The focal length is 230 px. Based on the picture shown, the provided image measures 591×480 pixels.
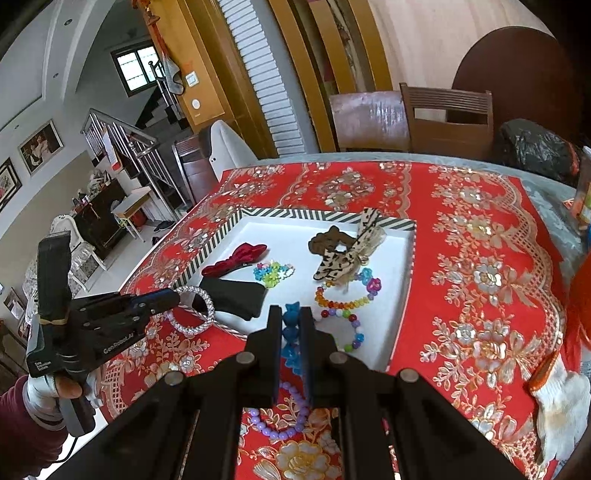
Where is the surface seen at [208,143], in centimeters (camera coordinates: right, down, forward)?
(-43.4, -49.5, 103.6)

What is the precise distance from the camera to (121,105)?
2.90 meters

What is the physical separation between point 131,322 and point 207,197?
581 mm

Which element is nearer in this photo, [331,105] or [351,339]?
[351,339]

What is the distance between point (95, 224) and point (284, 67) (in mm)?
3223

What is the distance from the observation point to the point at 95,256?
86.28 inches

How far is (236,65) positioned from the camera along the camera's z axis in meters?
0.93

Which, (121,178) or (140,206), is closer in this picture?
(140,206)

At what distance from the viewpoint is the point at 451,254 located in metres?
0.28

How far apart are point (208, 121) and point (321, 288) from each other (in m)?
1.32

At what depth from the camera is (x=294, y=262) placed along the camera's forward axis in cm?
35.0

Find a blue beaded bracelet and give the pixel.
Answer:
(291, 320)

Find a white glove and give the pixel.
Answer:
(560, 395)

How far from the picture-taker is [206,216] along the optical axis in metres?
0.57

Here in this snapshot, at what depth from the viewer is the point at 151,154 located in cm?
187.2

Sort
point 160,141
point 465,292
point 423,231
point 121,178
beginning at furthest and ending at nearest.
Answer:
1. point 121,178
2. point 160,141
3. point 423,231
4. point 465,292

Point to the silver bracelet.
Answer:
(201,316)

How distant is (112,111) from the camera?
110.17 inches

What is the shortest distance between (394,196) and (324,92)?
33.66 inches

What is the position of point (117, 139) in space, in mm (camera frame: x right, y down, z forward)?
(-2198, -1305, 2028)
